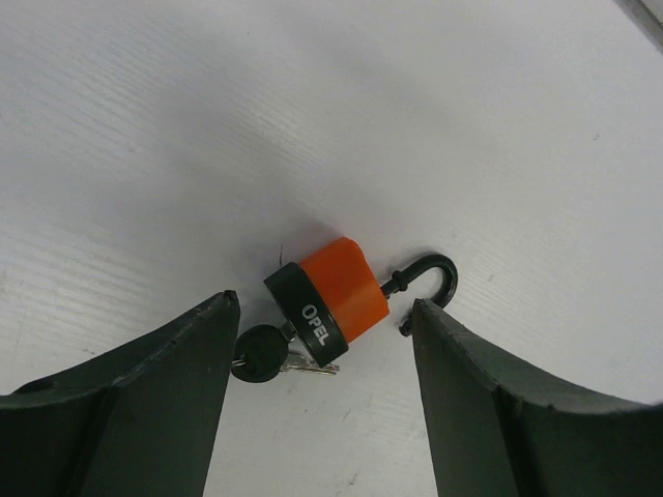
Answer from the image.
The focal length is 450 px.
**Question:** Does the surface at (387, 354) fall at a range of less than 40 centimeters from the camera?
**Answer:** Yes.

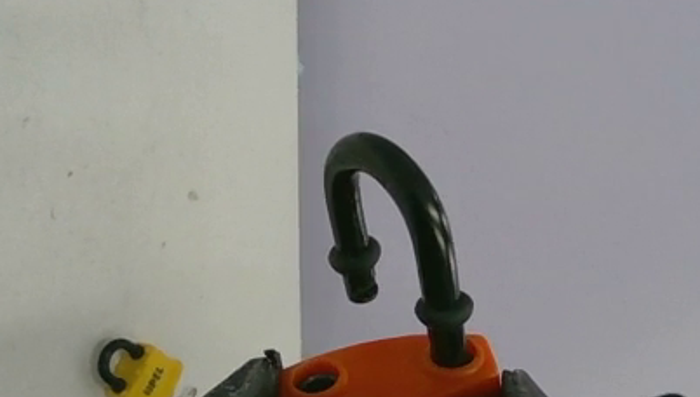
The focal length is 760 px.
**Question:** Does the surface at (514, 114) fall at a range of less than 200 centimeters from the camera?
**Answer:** Yes.

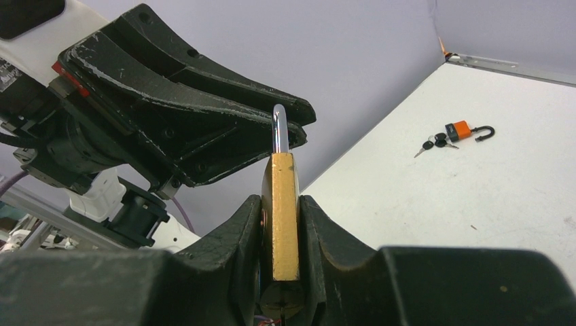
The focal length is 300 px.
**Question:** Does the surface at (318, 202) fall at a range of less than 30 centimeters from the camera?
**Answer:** No.

